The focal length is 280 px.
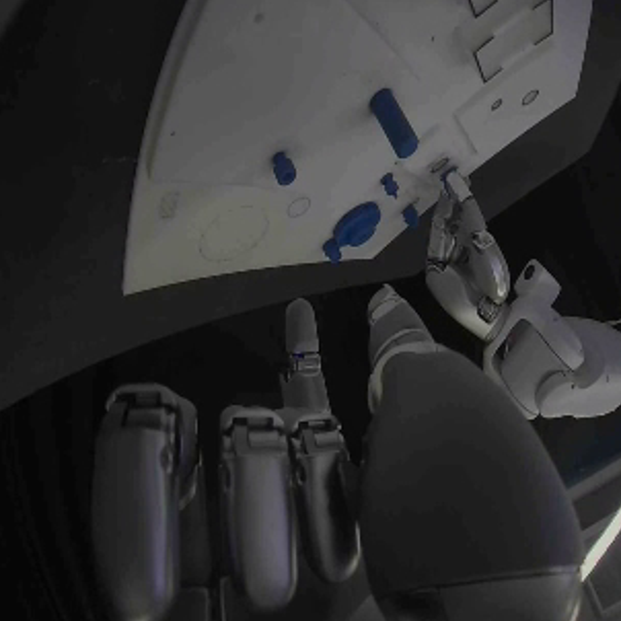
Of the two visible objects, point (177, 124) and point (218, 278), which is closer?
point (177, 124)

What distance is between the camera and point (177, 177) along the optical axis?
5.70 inches

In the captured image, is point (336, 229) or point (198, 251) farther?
point (336, 229)

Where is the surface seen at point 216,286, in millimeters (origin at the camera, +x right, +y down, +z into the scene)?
(-106, -24, 310)

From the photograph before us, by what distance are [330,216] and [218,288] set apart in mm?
140

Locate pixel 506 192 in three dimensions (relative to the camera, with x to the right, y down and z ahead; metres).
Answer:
(0.411, -0.230, 0.493)

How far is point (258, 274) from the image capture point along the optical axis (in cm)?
33.6

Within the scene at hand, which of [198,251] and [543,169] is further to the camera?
[543,169]

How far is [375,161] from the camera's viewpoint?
0.240m

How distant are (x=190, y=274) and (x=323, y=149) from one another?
14.9cm

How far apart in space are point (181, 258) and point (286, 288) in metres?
0.211

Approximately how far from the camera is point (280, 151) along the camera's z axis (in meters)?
0.172

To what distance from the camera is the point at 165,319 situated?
0.298m

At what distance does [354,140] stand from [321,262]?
21.6 cm

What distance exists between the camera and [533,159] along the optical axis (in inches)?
15.19

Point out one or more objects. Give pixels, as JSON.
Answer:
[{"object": "board", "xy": [268, 75]}]

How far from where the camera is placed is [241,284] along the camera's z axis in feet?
1.102

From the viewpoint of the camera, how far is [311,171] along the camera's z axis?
208mm
